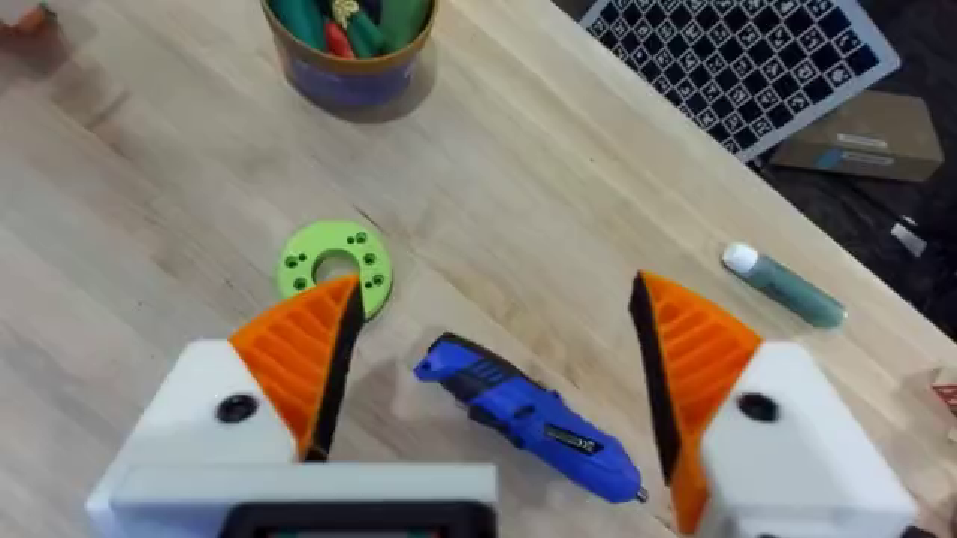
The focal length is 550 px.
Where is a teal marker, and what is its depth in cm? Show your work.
Location: (785, 284)
Endpoints: (724, 248), (840, 322)
Span in pixels = √((840 − 724)² + (322 − 248)²) = 138 px
Physical span ≈ 13.7 cm
Distance from the camera = focal length × physical span / span in pixels = 550 × 13.7 / 138 = 54.6 cm
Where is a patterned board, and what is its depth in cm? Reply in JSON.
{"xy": [734, 60], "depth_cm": 145.4}
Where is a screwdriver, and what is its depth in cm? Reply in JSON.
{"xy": [533, 426], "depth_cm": 36.5}
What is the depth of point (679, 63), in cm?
156.9
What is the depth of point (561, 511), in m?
0.45
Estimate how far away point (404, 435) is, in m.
0.44
